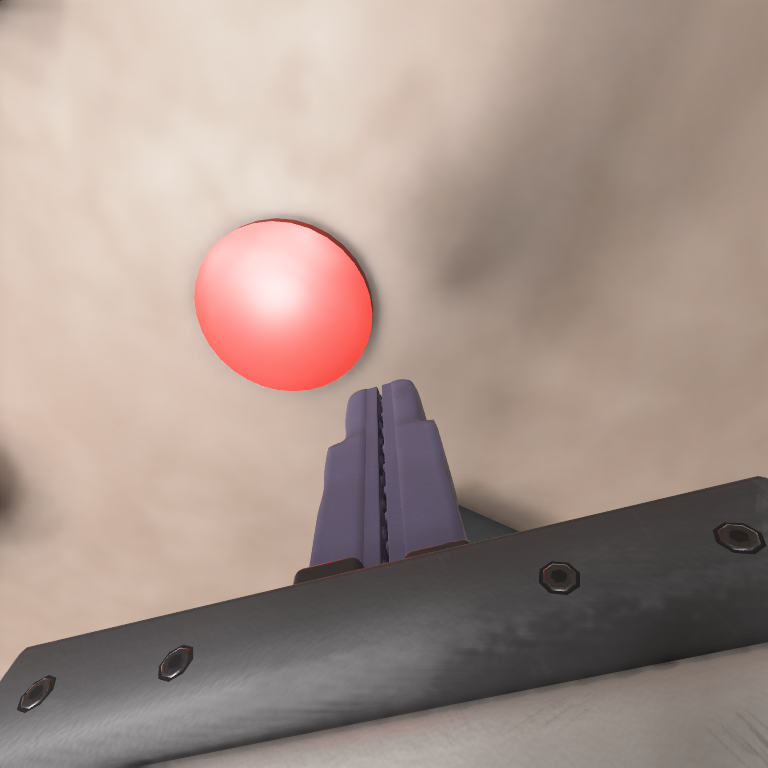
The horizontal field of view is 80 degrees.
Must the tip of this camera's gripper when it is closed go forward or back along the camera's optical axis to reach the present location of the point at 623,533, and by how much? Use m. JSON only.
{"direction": "back", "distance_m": 0.095}

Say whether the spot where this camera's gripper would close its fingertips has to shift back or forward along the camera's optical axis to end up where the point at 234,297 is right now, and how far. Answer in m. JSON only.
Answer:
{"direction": "forward", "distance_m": 0.064}

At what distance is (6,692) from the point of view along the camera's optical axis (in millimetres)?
64

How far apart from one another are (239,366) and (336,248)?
0.261 feet

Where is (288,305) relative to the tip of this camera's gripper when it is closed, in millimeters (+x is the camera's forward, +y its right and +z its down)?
(65, -47, -46)

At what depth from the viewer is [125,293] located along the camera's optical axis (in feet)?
0.748

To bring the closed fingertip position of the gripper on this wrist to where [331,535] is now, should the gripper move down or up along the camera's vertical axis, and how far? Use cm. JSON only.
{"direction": "down", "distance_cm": 2.1}

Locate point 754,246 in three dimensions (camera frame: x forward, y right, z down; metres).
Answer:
(0.208, 0.168, -0.062)

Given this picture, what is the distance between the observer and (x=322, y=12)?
0.172 metres

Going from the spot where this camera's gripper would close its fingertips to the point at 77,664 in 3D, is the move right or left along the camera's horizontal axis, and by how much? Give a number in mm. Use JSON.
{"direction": "left", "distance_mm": 45}

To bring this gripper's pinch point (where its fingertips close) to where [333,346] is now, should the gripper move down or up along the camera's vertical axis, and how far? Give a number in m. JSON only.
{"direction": "up", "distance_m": 0.027}

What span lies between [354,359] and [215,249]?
0.269 feet

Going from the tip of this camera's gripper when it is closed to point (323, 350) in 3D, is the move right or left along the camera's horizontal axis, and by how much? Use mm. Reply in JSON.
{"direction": "left", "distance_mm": 31}

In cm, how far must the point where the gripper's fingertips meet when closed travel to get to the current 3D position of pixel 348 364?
8.5

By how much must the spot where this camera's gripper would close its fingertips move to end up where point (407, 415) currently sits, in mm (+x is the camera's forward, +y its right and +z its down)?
(-27, 5, 0)

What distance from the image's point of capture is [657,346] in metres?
0.233

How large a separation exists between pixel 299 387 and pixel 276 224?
0.269ft

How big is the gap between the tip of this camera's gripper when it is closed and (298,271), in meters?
0.092

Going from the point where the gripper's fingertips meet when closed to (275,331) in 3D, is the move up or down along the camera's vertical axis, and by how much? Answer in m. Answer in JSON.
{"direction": "up", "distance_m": 0.034}

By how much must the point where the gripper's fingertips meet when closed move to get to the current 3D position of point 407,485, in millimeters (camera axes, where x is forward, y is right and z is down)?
(-55, 4, 13)
